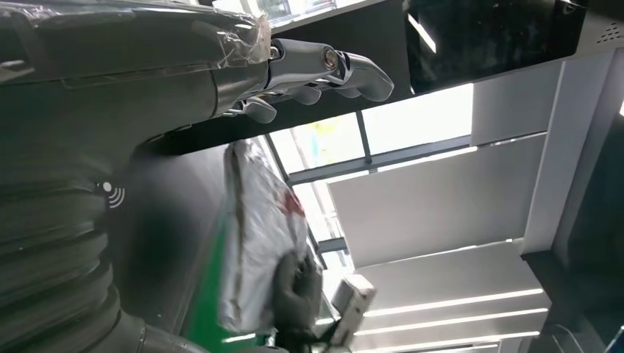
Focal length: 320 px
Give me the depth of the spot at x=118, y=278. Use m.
0.382 m
